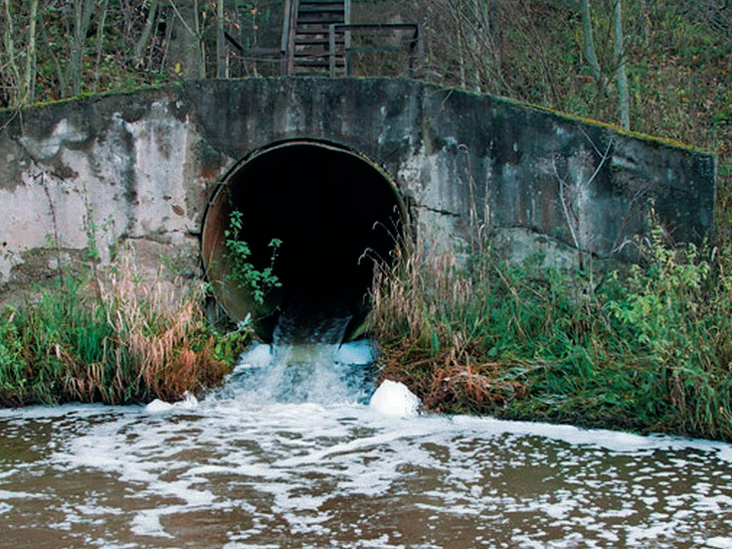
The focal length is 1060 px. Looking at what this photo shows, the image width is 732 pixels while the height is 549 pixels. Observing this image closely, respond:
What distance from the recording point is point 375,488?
5419 mm

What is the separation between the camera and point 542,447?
6.32 metres

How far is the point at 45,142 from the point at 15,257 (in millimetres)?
971

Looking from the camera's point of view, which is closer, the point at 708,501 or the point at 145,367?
the point at 708,501

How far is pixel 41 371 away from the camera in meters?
7.71

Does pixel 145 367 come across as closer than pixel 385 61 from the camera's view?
Yes

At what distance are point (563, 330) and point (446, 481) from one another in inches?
102

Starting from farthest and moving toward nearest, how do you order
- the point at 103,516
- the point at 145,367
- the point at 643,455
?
the point at 145,367
the point at 643,455
the point at 103,516

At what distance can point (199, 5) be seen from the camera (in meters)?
14.9

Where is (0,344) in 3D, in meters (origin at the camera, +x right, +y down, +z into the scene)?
(-2.64, 0.51, 7.59)

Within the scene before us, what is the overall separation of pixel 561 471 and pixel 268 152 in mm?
4124

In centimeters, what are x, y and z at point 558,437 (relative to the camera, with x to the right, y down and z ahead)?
(119, 101, 659)

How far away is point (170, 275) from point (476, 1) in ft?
17.2

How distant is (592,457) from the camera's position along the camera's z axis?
602cm

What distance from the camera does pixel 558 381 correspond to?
726cm

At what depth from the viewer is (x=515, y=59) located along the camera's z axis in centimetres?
1257

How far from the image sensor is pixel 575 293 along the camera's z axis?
803 cm

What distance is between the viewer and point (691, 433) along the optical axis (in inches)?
256

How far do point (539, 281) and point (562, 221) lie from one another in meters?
0.50

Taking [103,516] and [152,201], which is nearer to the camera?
[103,516]

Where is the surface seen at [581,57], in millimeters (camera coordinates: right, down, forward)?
(2814, -2843, 13908)

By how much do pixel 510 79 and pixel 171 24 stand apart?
5.08 metres

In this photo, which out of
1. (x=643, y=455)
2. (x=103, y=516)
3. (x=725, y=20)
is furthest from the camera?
(x=725, y=20)
